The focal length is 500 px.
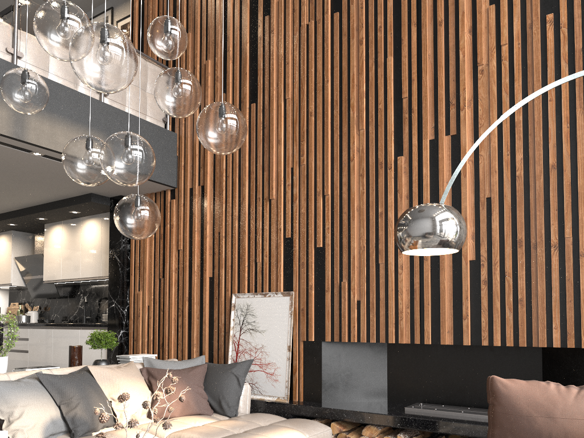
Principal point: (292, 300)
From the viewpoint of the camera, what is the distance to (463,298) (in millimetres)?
3719

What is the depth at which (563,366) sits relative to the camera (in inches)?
143

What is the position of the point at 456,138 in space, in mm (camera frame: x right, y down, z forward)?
(1264, -1240, 3834)

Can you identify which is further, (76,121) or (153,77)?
(153,77)

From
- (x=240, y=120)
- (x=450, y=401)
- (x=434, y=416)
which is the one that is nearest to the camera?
(x=240, y=120)

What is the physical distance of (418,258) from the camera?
3.94m

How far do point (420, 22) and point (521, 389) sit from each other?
308 centimetres

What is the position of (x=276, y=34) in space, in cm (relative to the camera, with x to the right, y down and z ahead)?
(-15, -256, 481)

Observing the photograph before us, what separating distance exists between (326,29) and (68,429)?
155 inches

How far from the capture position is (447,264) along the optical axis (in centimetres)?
382

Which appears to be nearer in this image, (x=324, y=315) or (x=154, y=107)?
(x=324, y=315)

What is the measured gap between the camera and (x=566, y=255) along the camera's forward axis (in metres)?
3.39

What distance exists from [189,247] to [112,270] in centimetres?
114

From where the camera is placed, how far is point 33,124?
13.6 feet

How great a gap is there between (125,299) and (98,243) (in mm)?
1007

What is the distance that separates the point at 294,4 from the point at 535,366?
12.7ft

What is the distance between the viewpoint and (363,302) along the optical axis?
419 centimetres

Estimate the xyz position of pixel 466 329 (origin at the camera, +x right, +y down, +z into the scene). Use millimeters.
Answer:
(1291, 220, 3699)

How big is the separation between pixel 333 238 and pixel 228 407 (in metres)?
1.71

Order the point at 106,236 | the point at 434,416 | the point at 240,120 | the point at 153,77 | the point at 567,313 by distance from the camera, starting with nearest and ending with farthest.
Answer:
the point at 240,120
the point at 567,313
the point at 434,416
the point at 153,77
the point at 106,236

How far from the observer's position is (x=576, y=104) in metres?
3.38

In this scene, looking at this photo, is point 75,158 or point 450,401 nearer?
point 75,158

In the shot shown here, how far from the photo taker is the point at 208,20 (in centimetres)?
531
